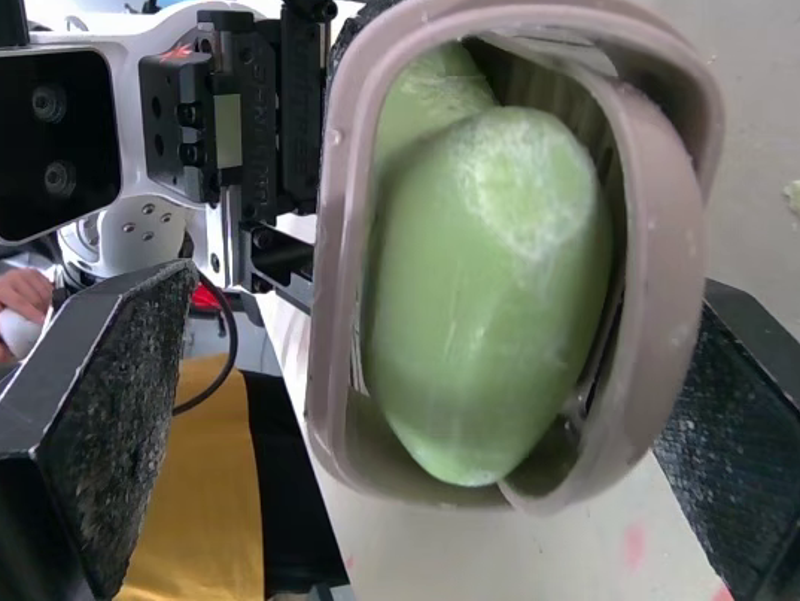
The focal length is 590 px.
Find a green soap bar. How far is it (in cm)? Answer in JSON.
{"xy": [487, 288], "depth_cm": 5.8}
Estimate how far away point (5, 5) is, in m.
0.122
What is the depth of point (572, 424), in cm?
6.7
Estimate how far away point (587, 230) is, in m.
0.058
